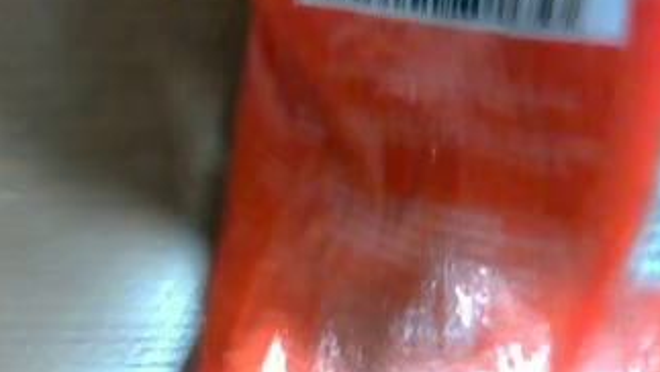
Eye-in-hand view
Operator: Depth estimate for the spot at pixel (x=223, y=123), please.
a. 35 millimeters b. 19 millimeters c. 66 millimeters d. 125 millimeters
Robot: d.
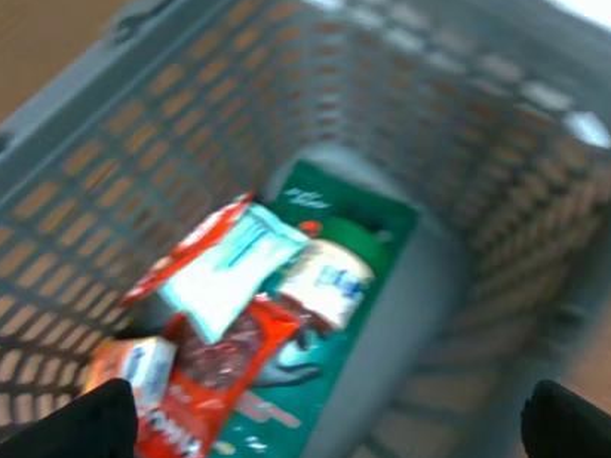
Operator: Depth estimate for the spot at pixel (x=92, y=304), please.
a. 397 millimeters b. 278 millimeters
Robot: a.
